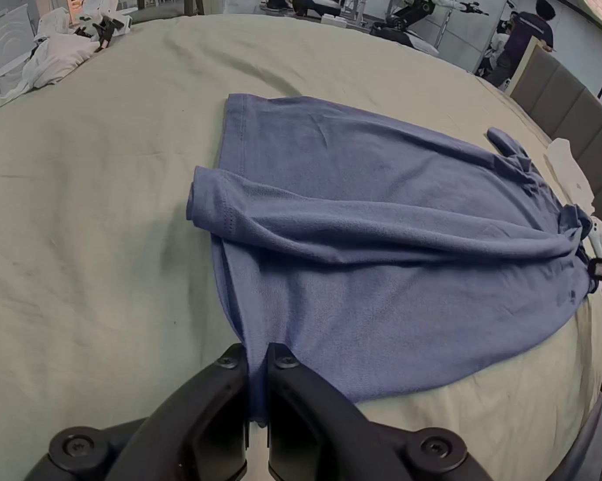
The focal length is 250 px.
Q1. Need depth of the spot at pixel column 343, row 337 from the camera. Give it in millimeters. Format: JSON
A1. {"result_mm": 140}

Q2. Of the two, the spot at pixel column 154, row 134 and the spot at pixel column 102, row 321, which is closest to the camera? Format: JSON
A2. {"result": "spot at pixel column 102, row 321"}

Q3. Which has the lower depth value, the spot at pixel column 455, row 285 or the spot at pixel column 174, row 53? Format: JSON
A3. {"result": "spot at pixel column 455, row 285"}

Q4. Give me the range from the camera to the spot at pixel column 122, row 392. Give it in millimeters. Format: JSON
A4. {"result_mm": 96}

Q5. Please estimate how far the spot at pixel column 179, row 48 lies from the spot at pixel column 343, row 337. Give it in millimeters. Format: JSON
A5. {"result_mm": 522}

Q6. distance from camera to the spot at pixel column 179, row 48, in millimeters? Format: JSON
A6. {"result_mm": 333}

